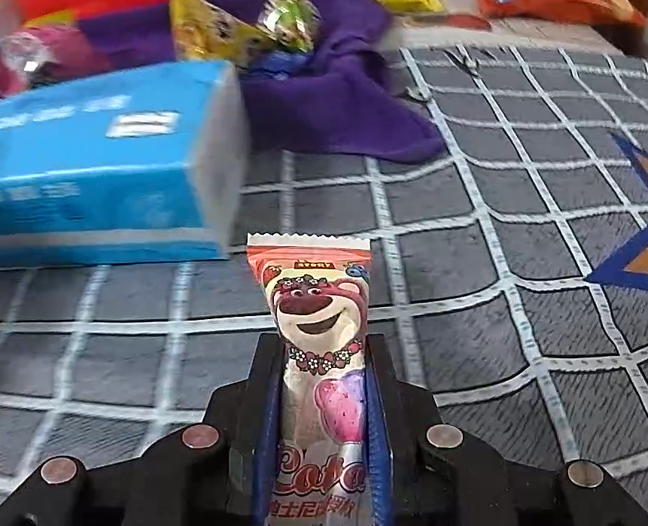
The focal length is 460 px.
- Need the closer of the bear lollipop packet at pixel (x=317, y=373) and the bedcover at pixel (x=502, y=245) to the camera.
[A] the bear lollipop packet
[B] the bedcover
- [A] the bear lollipop packet
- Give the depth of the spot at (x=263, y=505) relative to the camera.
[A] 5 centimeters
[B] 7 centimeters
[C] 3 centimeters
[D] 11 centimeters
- [B] 7 centimeters
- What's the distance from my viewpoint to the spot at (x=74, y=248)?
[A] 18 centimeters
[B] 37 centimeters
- [A] 18 centimeters
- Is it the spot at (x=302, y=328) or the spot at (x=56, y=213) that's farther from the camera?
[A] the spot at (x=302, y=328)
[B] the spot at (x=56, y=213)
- [B] the spot at (x=56, y=213)
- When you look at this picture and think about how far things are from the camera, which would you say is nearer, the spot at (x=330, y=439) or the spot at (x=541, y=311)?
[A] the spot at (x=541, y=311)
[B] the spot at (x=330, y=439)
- [B] the spot at (x=330, y=439)
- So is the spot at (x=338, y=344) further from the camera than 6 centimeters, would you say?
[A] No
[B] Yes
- [B] Yes
